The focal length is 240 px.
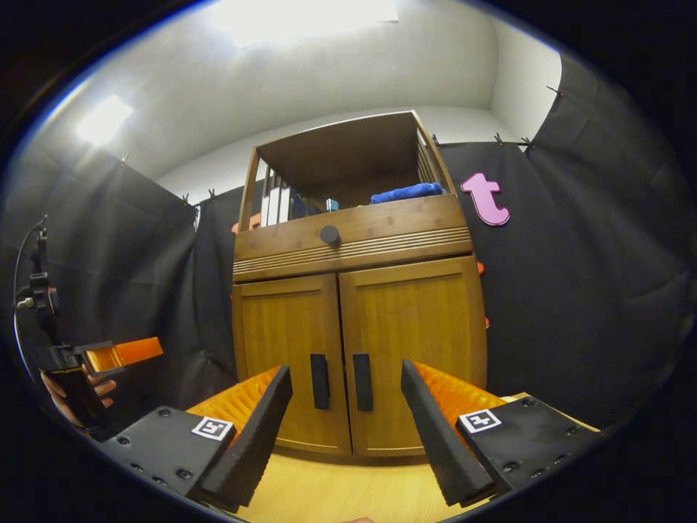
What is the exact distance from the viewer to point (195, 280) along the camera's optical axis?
115.0cm

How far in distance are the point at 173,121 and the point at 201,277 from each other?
6.306 ft

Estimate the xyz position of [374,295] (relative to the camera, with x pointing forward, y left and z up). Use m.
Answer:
(0.469, -0.053, -0.078)

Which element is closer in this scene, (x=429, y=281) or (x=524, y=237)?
(x=429, y=281)

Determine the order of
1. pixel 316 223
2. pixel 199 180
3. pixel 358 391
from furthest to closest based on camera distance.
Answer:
pixel 199 180, pixel 316 223, pixel 358 391

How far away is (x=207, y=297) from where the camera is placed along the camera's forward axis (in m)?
1.12

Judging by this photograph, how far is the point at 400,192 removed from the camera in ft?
1.89

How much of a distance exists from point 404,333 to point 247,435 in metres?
0.40

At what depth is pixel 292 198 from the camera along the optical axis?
0.73m

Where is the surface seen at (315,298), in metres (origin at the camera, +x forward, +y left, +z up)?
(0.502, 0.072, -0.093)

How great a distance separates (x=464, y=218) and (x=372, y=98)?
1.96 m

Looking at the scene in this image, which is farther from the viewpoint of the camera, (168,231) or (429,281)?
(168,231)

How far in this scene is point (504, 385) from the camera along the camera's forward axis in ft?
2.30

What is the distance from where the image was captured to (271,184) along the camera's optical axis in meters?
0.89

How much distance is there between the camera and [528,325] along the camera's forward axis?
0.74 metres

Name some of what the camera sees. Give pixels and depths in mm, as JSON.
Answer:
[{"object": "closed shoe cabinet", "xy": [356, 341], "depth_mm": 449}]

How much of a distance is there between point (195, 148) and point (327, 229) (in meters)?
2.59

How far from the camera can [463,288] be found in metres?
0.42
